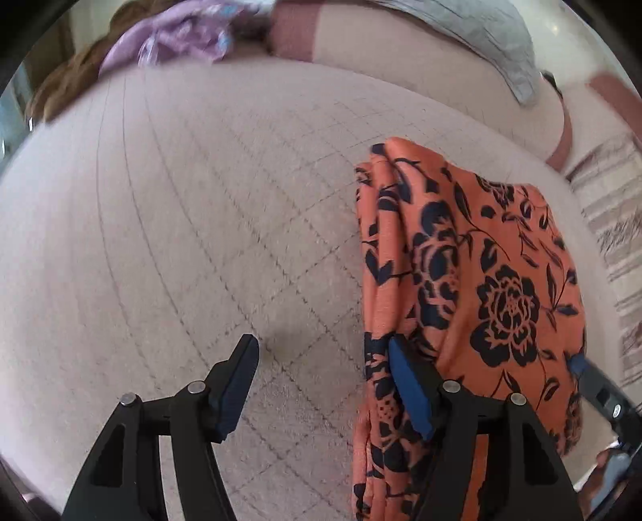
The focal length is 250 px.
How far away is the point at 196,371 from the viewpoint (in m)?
0.104

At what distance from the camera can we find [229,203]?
0.146 m

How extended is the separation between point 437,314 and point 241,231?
0.378 ft

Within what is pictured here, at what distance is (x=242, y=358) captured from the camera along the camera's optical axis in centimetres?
9.0

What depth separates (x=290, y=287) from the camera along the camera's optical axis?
131 mm

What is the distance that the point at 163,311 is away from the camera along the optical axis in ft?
0.368

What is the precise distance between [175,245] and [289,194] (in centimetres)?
8.0

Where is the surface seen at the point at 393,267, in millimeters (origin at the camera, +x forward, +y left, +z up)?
(114, -35, 4)

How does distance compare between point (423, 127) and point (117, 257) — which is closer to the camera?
point (117, 257)

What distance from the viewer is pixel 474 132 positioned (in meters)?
0.283

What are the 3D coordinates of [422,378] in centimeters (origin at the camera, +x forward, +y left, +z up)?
(8.0, -3.8, -3.8)

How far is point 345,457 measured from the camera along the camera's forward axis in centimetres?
9.9

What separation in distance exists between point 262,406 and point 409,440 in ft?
0.228

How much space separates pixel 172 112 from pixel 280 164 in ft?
0.522

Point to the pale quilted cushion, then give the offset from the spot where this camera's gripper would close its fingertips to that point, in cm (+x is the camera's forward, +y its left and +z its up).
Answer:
[181,241], offset (0.0, 8.3, 5.5)

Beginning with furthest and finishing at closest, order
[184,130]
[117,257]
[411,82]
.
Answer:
[411,82]
[184,130]
[117,257]

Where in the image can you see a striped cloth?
(618, 225)

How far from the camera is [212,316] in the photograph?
4.60 inches

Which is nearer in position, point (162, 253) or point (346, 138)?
point (162, 253)
